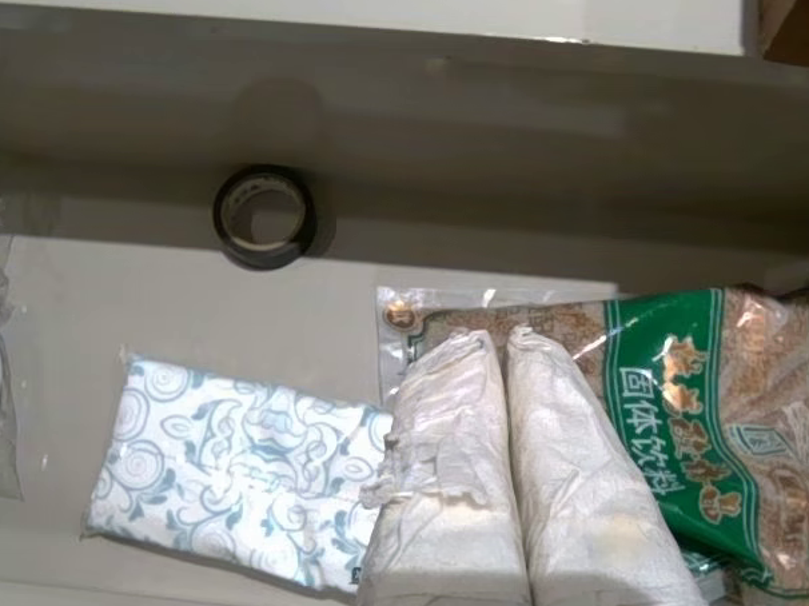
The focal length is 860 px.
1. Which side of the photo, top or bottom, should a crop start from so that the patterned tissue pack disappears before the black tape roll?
bottom
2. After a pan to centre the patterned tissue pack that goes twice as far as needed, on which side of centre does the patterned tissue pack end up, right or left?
right
